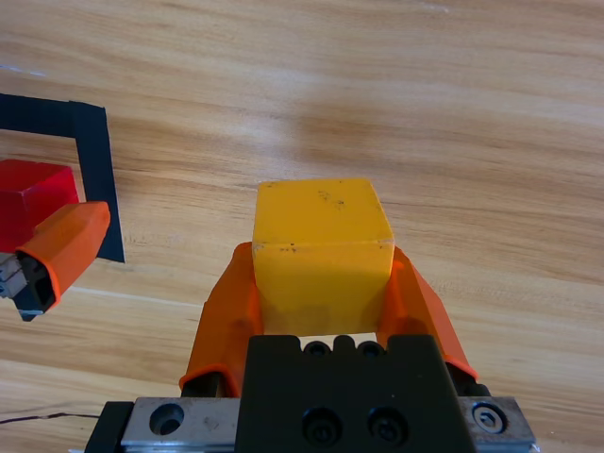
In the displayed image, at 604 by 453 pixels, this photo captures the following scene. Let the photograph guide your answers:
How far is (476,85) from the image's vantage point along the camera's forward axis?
0.179m

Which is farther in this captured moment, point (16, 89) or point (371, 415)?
point (16, 89)

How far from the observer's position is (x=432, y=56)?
0.573 feet

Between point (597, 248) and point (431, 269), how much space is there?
9.6cm

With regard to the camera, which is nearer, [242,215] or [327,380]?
[327,380]

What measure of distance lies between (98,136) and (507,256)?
25.0cm

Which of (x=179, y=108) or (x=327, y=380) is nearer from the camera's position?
(x=327, y=380)

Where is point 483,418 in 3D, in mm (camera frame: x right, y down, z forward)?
(38, 38, 76)

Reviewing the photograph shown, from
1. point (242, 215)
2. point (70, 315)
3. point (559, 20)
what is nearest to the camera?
point (559, 20)

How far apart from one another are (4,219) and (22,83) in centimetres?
7.4

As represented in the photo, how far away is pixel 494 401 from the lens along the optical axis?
78 mm

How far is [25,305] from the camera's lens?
165 mm

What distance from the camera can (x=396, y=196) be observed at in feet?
0.691

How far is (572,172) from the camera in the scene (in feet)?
0.643

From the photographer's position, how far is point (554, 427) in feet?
0.974

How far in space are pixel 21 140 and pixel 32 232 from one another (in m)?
0.062

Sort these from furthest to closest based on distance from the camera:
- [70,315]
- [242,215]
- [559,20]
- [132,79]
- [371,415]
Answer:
[70,315], [242,215], [132,79], [559,20], [371,415]

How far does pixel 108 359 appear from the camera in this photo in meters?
0.298

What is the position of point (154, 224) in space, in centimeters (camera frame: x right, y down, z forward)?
(-9.3, -0.6, 23.2)

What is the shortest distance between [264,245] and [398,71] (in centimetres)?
12.2

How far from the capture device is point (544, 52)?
170 millimetres

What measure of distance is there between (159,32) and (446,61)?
14.0 cm

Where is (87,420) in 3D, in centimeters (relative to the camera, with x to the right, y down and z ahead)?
(-20.0, 17.3, 34.1)
